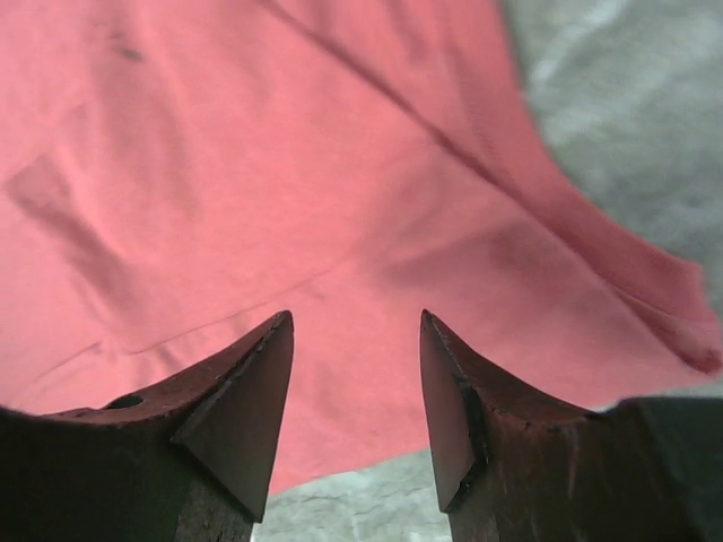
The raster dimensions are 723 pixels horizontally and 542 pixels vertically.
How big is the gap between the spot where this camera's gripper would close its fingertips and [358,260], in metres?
0.053

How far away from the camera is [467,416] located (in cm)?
7.4

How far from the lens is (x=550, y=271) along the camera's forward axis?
0.559 ft

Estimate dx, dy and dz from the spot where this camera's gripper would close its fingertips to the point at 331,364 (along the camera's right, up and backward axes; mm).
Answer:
(-14, -28, -69)

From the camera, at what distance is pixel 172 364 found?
0.847ft

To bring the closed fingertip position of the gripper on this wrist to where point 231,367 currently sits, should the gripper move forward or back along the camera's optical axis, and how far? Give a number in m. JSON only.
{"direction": "back", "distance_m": 0.054}

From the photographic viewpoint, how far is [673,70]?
140 mm

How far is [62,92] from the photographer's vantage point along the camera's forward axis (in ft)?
0.756

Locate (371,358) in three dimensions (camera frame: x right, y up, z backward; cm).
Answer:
(0.0, -4.2, -20.9)

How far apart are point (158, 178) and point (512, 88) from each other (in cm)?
17.3

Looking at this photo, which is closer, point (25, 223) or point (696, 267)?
point (696, 267)

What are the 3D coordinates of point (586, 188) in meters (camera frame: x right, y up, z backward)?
(0.077, 0.029, -0.158)

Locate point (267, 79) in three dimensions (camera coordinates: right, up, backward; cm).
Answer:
(-4.4, 8.1, -18.9)

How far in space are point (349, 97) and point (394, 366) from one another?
4.69 inches

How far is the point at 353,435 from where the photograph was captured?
0.226 m

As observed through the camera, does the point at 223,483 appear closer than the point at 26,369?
Yes

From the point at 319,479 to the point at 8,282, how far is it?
0.242 meters

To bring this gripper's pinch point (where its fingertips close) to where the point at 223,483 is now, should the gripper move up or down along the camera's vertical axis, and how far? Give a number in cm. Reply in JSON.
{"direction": "down", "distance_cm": 2.1}

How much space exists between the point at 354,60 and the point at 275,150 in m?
0.052

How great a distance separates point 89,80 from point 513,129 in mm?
208

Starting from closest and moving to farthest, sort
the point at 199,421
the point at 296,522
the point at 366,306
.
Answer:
the point at 199,421, the point at 366,306, the point at 296,522

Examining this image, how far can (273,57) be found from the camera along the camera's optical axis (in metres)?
0.185

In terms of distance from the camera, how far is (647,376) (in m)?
0.170

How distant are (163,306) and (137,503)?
20.8 centimetres

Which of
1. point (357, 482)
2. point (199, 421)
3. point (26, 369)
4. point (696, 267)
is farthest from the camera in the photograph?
point (26, 369)

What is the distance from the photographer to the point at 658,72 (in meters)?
0.142

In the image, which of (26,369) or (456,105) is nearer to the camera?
(456,105)
